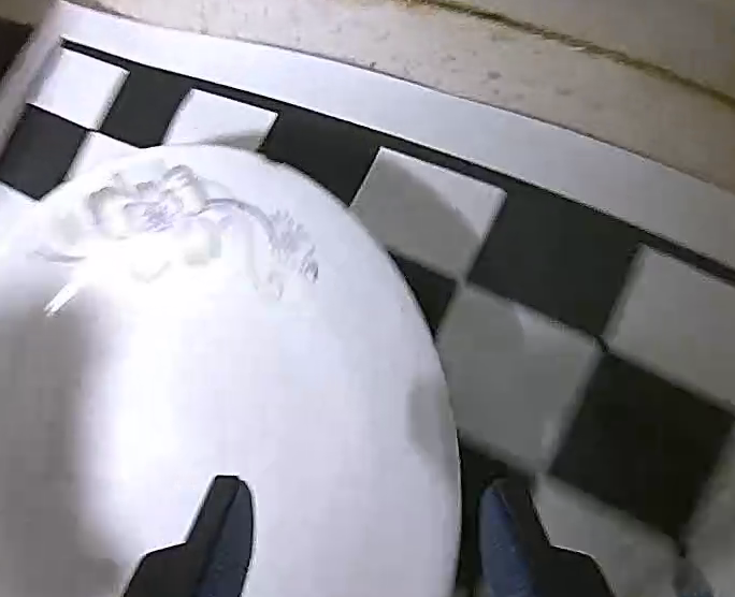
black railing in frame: No.
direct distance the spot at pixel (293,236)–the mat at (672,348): 11 cm.
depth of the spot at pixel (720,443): 16 cm.
